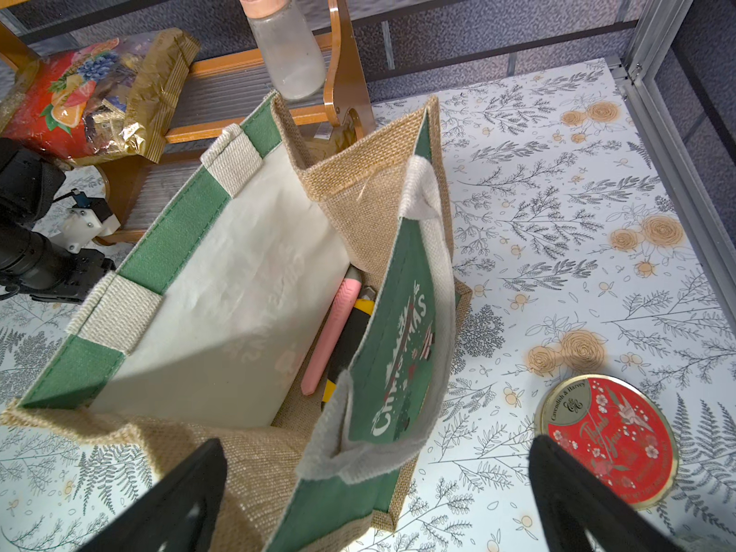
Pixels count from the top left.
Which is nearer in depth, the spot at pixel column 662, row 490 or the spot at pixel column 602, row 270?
The spot at pixel column 662, row 490
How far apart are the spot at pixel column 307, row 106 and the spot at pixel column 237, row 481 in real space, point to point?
Approx. 33.8 cm
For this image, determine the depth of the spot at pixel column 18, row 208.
Approx. 35.4 cm
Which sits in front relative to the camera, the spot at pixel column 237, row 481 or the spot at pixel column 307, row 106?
The spot at pixel column 237, row 481
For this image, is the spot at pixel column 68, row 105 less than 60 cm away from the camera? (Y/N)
Y
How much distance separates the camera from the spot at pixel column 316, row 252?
Approx. 35.0 cm
